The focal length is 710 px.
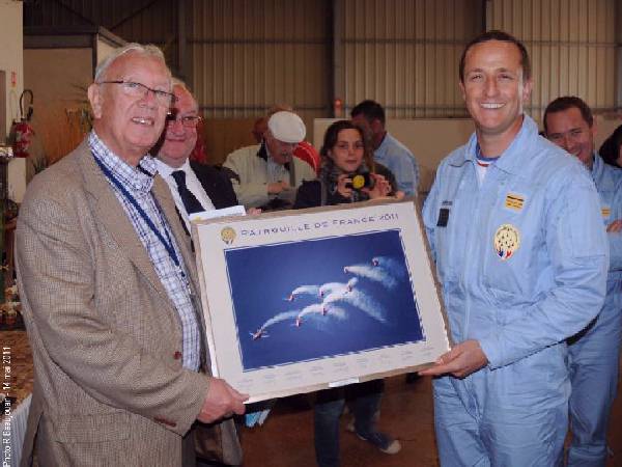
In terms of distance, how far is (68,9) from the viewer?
15273mm

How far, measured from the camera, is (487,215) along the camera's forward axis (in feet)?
6.58

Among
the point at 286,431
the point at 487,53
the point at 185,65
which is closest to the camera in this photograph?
the point at 487,53

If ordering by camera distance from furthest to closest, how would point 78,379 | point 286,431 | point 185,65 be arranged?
point 185,65, point 286,431, point 78,379

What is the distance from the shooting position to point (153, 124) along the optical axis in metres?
1.93

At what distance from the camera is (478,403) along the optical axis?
6.81ft

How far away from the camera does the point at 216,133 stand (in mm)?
13602

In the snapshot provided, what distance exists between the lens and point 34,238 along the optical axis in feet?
5.45

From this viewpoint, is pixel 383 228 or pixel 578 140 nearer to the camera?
pixel 383 228

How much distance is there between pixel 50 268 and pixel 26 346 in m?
0.90

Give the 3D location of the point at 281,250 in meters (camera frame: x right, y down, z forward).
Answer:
(-0.09, 0.05, 2.10)

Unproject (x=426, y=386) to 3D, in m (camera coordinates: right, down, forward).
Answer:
(0.85, 1.12, 5.25)

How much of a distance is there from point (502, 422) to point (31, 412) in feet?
4.13

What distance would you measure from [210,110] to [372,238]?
13683 millimetres

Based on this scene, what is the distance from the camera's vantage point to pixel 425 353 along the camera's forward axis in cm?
213

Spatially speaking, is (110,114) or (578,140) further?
(578,140)

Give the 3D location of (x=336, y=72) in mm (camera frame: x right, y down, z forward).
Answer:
(536, -3403, 15078)

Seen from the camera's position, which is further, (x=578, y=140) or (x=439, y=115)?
(x=439, y=115)

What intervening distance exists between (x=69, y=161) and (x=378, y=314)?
3.22 ft

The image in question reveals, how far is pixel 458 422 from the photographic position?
2.16 m

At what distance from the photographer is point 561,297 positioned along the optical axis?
1.92 m

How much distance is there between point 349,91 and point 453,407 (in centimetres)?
1357

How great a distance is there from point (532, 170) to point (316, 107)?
13.6 meters
